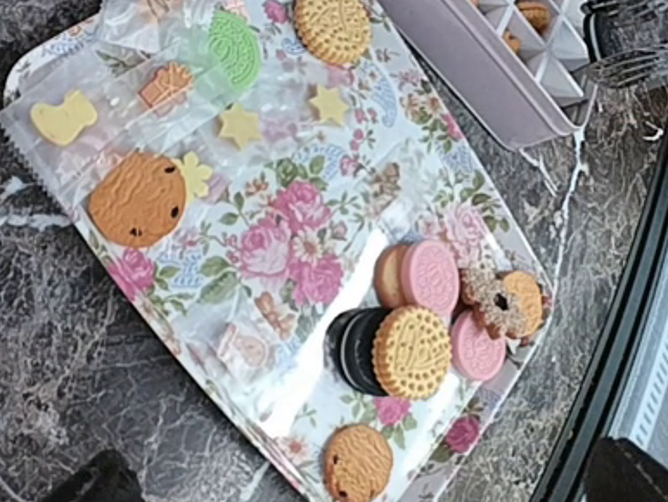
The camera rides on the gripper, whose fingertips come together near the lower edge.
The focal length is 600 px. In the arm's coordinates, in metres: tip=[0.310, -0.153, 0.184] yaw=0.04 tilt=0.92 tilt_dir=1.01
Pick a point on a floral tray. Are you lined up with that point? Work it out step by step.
Floral tray: at (270, 257)
Spot straight below the gripper: (123, 400)
Gap right in the image ≈ 0.068 m
Gap up in the image ≈ 0.068 m
Image right, in the arm's axes = (cos(yaw), sin(yaw)) = (cos(0.04), sin(0.04)) = (0.999, 0.040)
Image up, in the arm's axes = (-sin(yaw), cos(yaw)) = (-0.040, 0.999)
Move = gap right × image right + gap up × image up = 0.068 × (0.999, 0.040) + 0.068 × (-0.040, 0.999) = (0.065, 0.071) m
New position = tip + move = (0.310, -0.153) + (0.065, 0.071) = (0.375, -0.082) m
Distance to move = √(0.065² + 0.071²) = 0.096 m
Lined up (within 0.02 m)? 0.096 ≥ 0.02, so no
